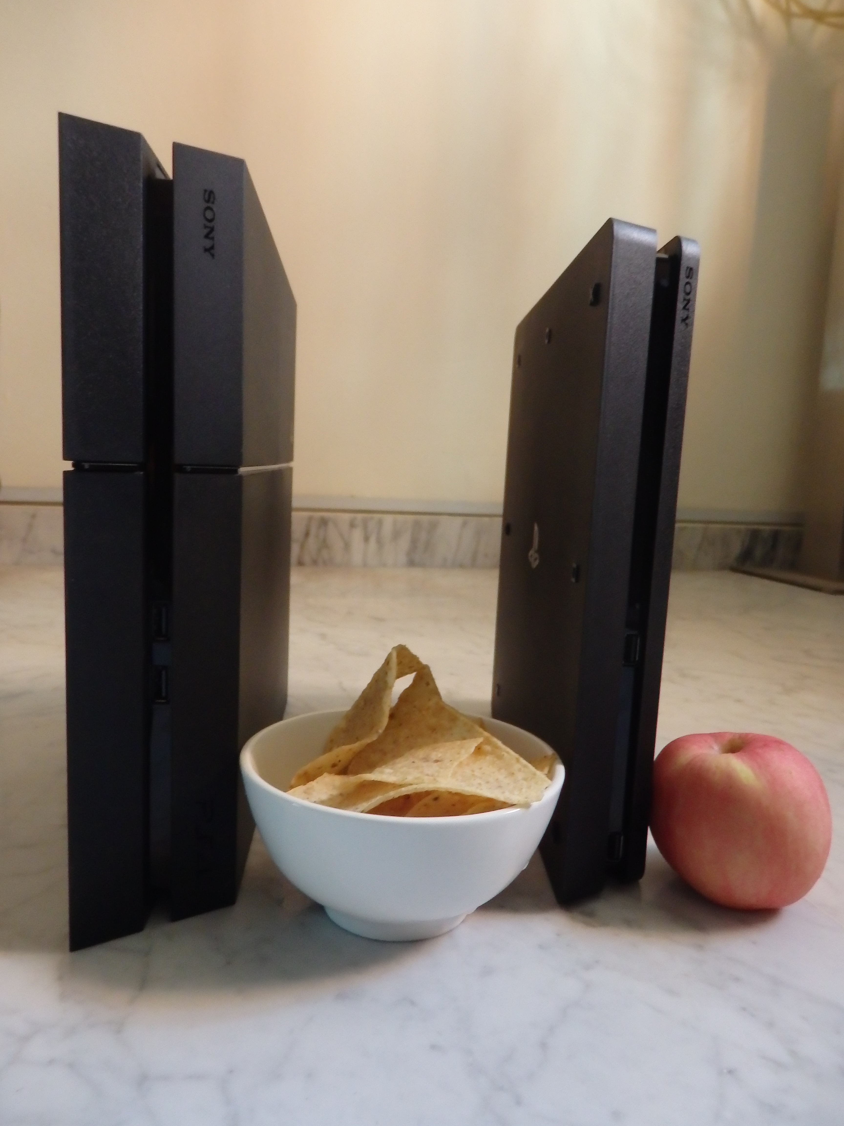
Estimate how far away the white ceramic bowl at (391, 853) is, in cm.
32.4
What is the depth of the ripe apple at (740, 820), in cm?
33.6
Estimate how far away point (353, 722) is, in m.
0.302
